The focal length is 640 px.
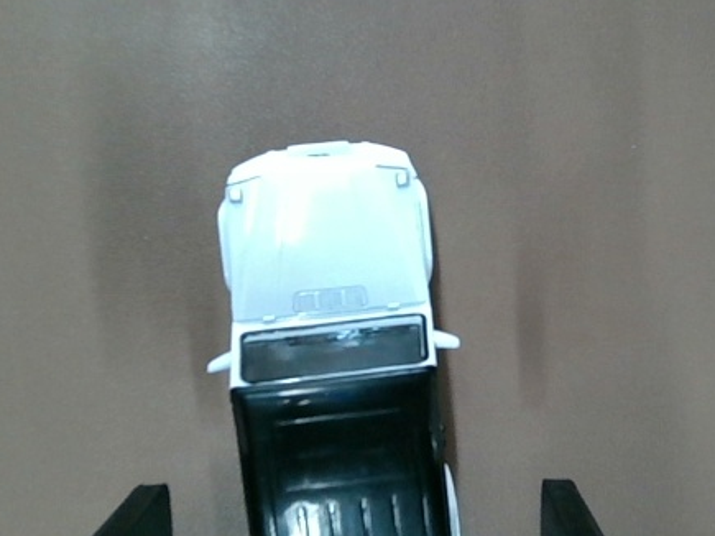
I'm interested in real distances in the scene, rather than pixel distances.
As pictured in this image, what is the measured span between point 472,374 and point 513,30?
0.097 m

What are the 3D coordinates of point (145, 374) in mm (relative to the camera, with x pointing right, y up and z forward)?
(-59, -29, 182)

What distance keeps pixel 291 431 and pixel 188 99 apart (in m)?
0.094

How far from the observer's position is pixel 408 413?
13.6 cm

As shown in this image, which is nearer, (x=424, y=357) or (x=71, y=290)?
(x=424, y=357)

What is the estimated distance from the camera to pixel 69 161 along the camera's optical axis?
0.577 feet

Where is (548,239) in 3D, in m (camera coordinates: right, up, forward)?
(0.054, 0.008, 0.178)

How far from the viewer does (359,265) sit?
146 mm

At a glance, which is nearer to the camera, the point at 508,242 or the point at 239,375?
the point at 239,375

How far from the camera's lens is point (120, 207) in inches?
6.97

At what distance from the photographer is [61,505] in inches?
7.30

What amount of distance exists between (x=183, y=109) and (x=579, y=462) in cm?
15.1

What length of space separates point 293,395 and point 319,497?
23mm

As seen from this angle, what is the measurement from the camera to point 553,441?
184 millimetres

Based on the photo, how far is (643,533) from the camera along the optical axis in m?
0.186

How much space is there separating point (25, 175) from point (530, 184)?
13.8cm

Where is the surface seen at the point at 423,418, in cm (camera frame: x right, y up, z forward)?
(1.4, -3.2, 13.6)

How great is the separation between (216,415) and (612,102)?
0.467ft

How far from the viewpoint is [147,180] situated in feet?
0.578

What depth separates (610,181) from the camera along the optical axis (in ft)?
0.578
